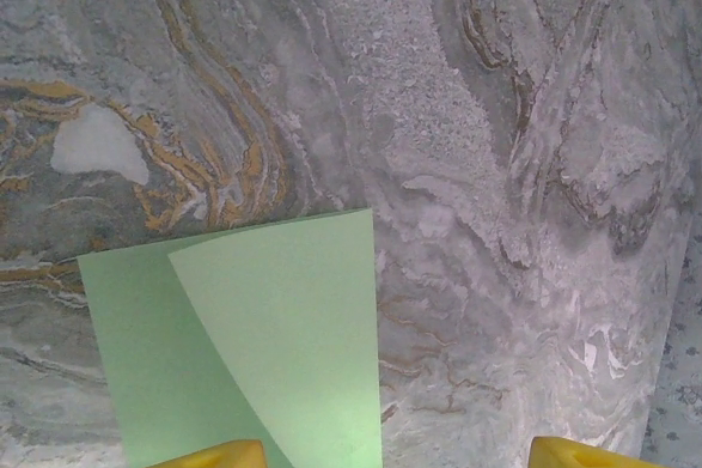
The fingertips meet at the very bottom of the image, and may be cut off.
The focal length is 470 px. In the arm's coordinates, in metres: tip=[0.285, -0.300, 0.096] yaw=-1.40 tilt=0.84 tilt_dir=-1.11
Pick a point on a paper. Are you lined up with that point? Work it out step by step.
Paper: pixel (261, 328)
Going straight down, the gripper lands at: (212, 361)
Error right in the picture ~ 0.017 m
Error up in the picture ~ 0.007 m
Picture right, in the arm's axes = (cos(yaw), sin(yaw)) = (cos(-1.40), sin(-1.40)) = (0.170, -0.985)
Picture up, in the arm's axes = (-sin(yaw), cos(yaw)) = (0.985, 0.170)
Move = error right * picture right + error up * picture up = 0.017 * (0.170, -0.985) + 0.007 * (0.985, 0.170) = (0.010, -0.016) m
Goal = tip + move = (0.285, -0.300) + (0.010, -0.016) = (0.295, -0.316) m
Distance to move = sqrt(0.010**2 + (-0.016)**2) = 0.019 m
Lined up (within 0.02 m)? 0.019 < 0.02, so yes
